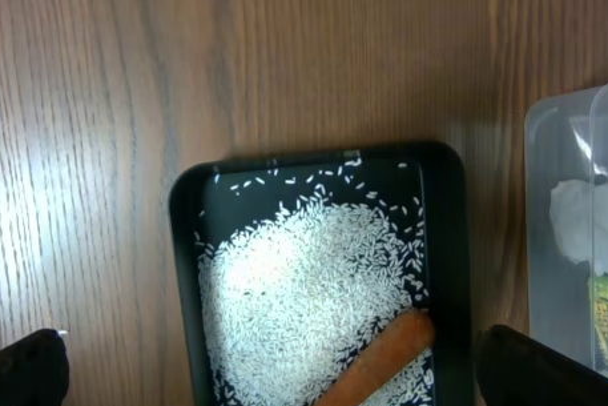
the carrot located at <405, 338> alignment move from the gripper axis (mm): right 96 and down 148
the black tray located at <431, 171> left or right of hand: right
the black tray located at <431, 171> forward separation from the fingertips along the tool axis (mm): 210
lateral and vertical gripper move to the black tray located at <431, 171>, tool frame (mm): right 115 and down 44
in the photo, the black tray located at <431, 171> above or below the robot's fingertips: above
